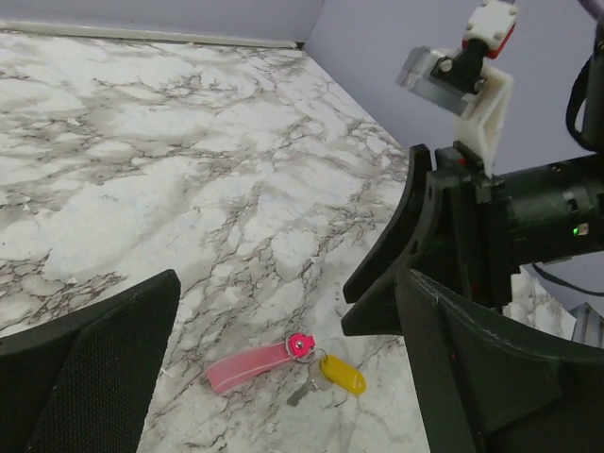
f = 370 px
Query: how far is the hand from the yellow tag at <336, 370> at the finger tips
Result: 8.2 inches
Query: is the pink strap at <233, 370> left of the jaws
Return a boolean.
Result: true
Query: Forward distance along the tool axis, fingertips to the pink strap at <233, 370>?
Result: 0.8 inches
